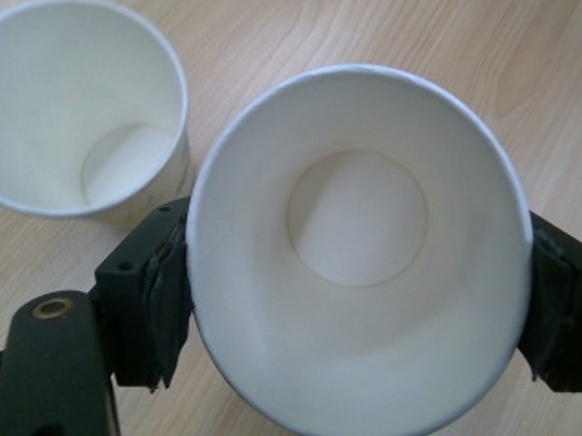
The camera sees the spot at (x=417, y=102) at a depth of 0.087 m.
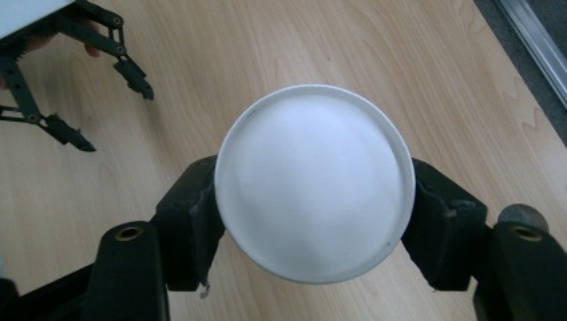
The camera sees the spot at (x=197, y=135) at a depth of 0.325 m.
